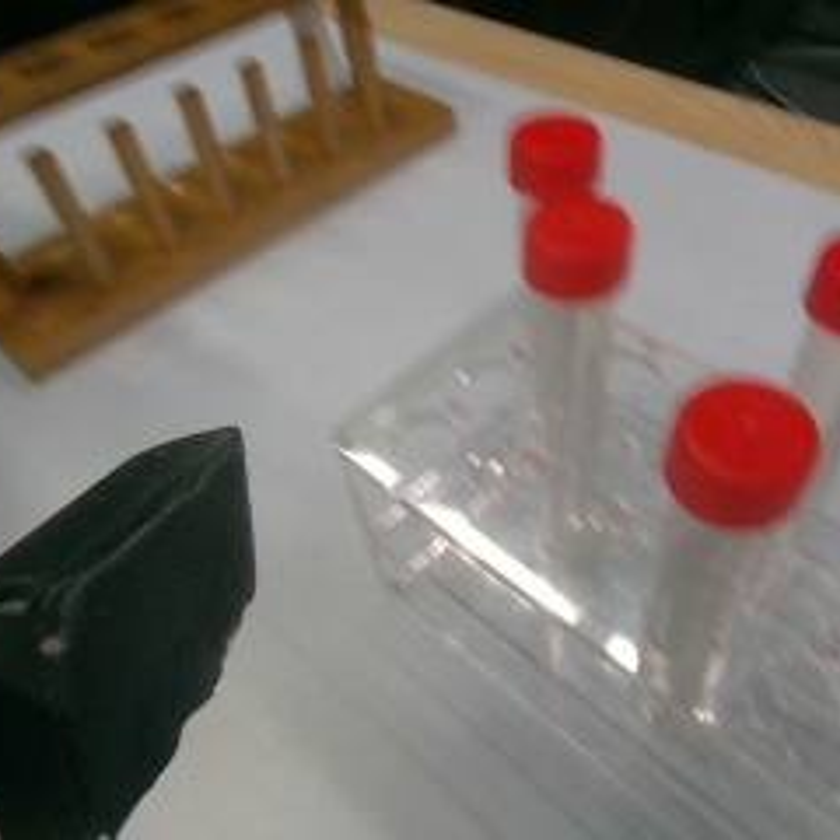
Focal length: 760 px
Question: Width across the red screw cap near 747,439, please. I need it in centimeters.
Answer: 2 centimeters.

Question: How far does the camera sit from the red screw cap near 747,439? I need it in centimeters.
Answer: 10 centimeters.

